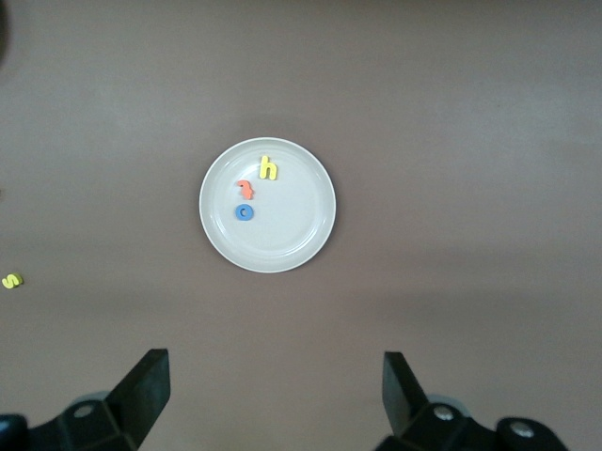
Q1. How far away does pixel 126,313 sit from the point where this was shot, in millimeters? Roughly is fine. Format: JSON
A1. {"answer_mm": 586}

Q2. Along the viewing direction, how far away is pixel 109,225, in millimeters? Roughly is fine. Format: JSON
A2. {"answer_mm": 562}

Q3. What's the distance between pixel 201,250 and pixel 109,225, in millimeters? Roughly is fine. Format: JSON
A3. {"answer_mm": 148}

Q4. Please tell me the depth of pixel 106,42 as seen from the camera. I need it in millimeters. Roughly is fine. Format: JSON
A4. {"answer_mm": 518}

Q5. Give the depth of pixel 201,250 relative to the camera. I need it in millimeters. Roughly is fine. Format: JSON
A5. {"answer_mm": 568}

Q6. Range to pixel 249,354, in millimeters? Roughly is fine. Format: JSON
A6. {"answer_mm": 595}

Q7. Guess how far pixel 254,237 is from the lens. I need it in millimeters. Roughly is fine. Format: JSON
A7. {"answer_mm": 558}

